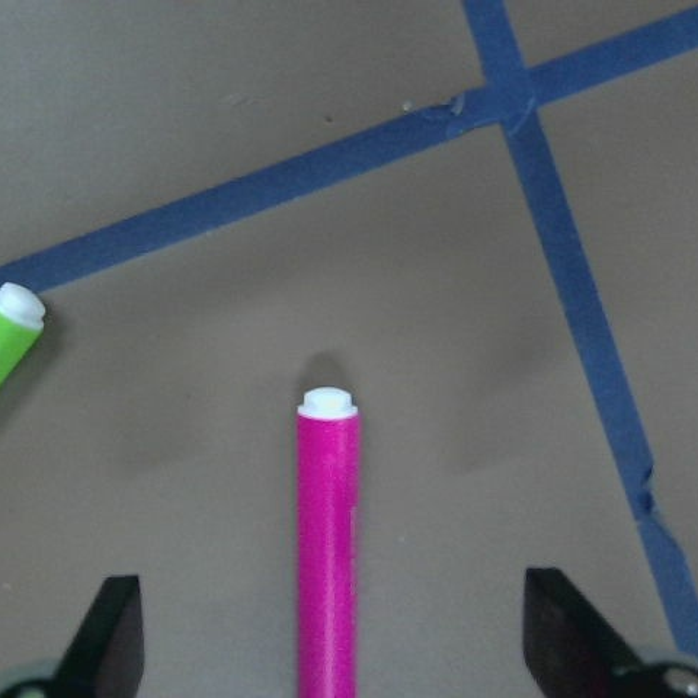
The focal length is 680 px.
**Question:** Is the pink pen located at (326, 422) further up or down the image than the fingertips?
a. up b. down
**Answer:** a

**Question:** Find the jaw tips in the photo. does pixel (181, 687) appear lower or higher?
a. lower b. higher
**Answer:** a

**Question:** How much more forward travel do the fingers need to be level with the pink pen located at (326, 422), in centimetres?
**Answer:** 1.1 centimetres

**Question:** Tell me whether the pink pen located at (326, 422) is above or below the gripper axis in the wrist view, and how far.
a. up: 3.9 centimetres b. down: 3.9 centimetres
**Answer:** a

